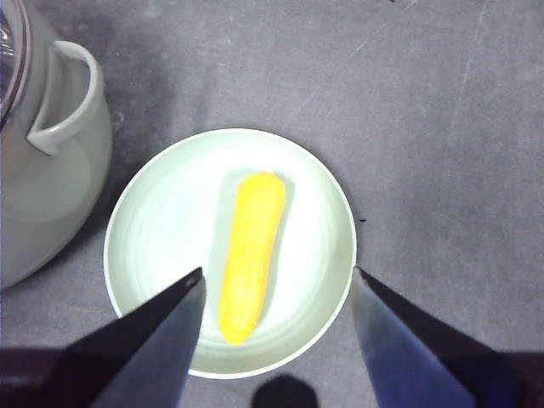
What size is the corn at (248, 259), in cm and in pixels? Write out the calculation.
Actual size ≈ 13.1 cm
Edges: (232, 343), (266, 173)
Apparent size = √((266 − 232)² + (343 − 173)²) = 173 px
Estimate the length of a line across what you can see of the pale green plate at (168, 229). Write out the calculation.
Actual size ≈ 19.6 cm
Edges: (137, 173), (328, 325)
Apparent size = √((328 − 137)² + (325 − 173)²) = 244 px
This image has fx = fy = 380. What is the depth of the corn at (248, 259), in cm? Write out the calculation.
Depth = focal length × actual size / apparent size = 380 × 13.1 / 173 = 28.8 cm
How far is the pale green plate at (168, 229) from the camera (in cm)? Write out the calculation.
Depth = focal length × actual size / apparent size = 380 × 19.6 / 244 = 30.5 cm
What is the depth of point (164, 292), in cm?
10.7
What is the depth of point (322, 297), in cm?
30.1
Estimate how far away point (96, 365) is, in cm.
6.6
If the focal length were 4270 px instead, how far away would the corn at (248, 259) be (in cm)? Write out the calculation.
Depth = focal length × actual size / apparent size = 4270 × 13.1 / 173 = 323.3 cm
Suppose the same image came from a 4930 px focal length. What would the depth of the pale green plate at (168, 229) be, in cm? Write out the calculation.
Depth = focal length × actual size / apparent size = 4930 × 19.6 / 244 = 396.0 cm
